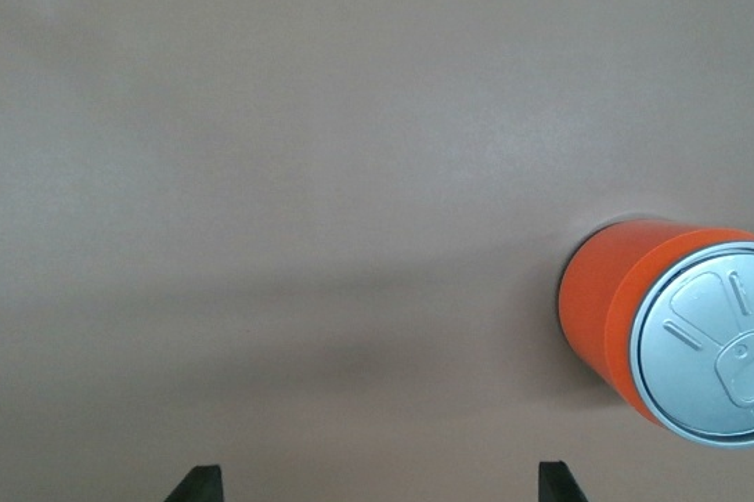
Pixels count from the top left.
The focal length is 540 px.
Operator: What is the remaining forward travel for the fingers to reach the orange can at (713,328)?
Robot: 24.7 cm
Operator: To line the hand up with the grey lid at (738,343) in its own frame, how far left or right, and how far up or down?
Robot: Right 26.2 cm and down 2.2 cm
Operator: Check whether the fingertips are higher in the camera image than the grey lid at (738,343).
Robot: No
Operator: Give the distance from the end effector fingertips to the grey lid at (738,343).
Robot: 36.0 cm
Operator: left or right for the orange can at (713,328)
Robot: Right
